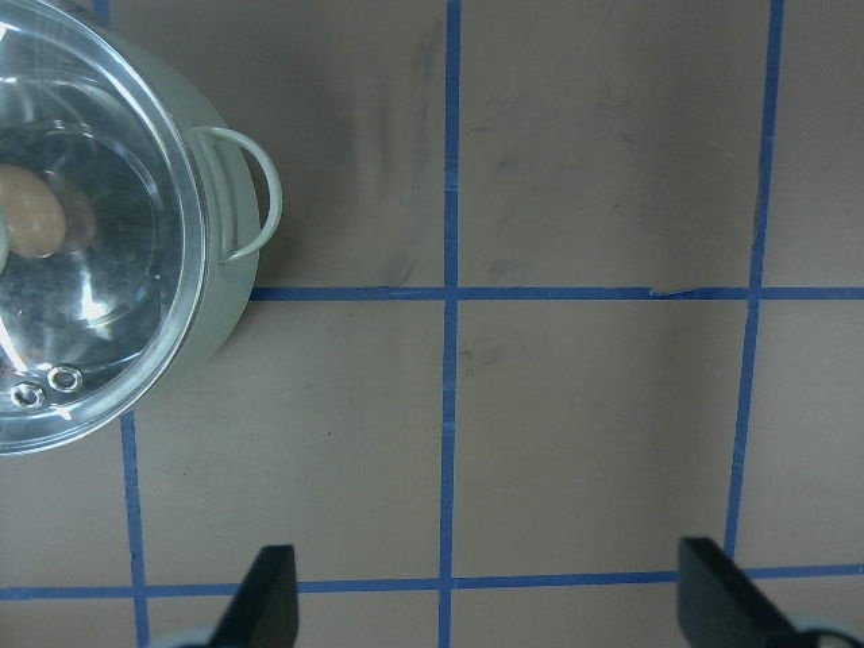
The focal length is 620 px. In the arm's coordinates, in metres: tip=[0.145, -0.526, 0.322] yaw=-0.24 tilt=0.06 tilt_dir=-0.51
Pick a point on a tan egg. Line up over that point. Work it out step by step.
Tan egg: pixel (29, 201)
Going straight down, the gripper lands at: (430, 355)
Gap right in the picture ≈ -0.236 m
Gap up in the picture ≈ 0.111 m
Picture right, in the arm's axes = (cos(yaw), sin(yaw)) = (cos(-0.24), sin(-0.24)) = (0.971, -0.238)
Picture up, in the arm's axes = (-sin(yaw), cos(yaw)) = (0.238, 0.971)
Move = gap right × picture right + gap up × picture up = -0.236 × (0.971, -0.238) + 0.111 × (0.238, 0.971) = (-0.203, 0.164) m
Goal = tip + move = (0.145, -0.526) + (-0.203, 0.164) = (-0.058, -0.362) m
Distance to move = √((-0.203)² + 0.164²) = 0.261 m
Already lined up (within 0.02 m)? 0.261 ≥ 0.02, so no
